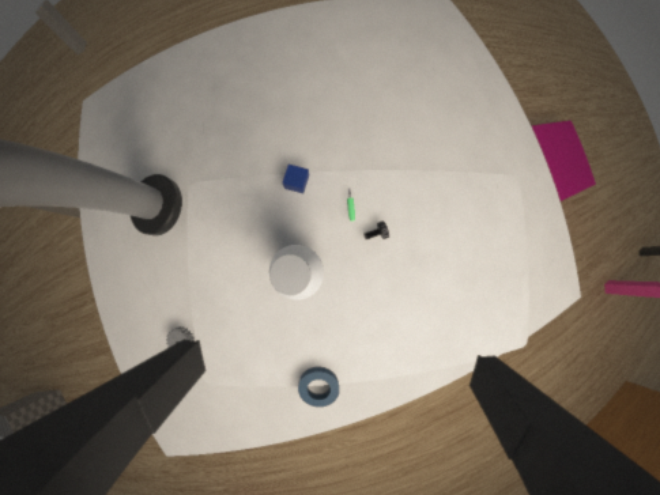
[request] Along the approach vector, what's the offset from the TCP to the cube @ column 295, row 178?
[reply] Approximately 259 mm
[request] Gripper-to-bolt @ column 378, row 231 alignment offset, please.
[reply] Right 36 mm, up 18 mm
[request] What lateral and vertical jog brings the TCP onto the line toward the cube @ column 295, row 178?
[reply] Left 69 mm, up 86 mm
